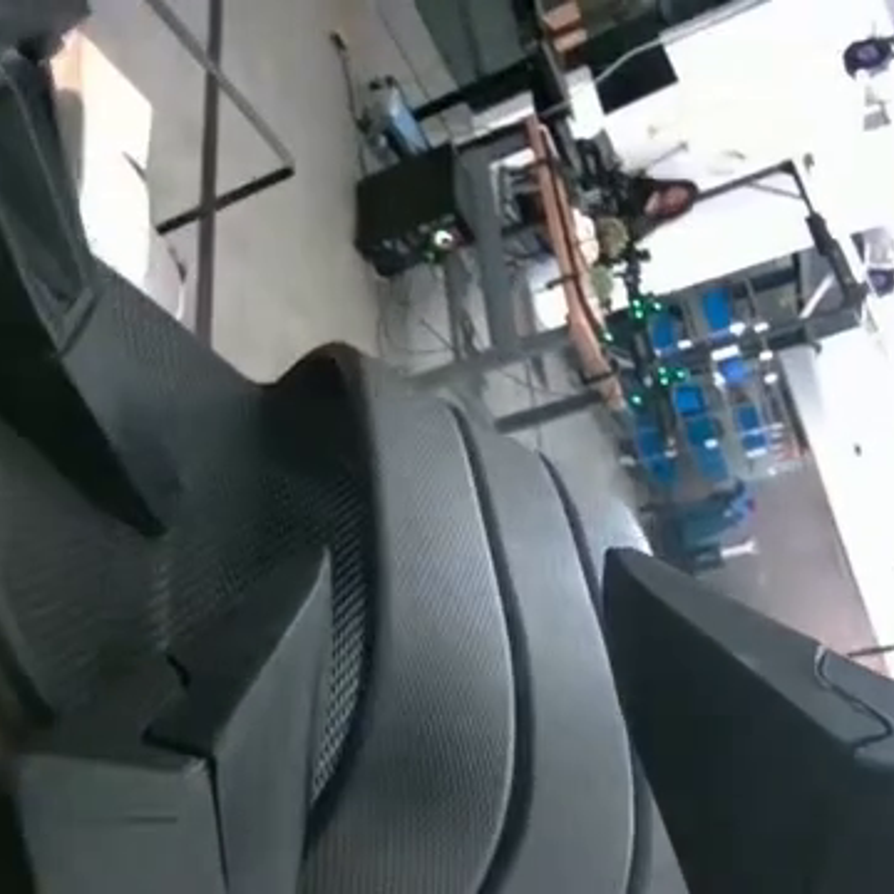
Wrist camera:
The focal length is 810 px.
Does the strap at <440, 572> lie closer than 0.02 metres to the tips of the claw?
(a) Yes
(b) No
a
